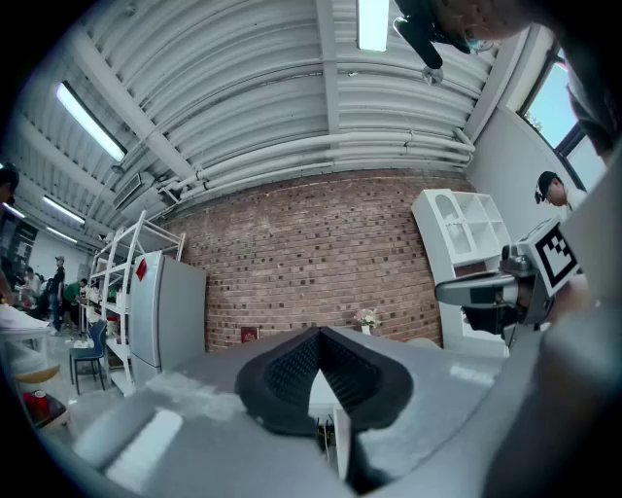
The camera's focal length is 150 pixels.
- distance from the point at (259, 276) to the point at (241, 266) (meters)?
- The Euclidean distance from the point at (259, 276) to the point at (241, 266) measures 0.22 meters.
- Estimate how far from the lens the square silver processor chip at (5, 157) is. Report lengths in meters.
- I don't see a square silver processor chip.
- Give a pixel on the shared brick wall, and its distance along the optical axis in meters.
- (321, 254), 1.25 meters
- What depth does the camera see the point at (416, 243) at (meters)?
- The scene depth at the point at (416, 243) is 1.17 meters.
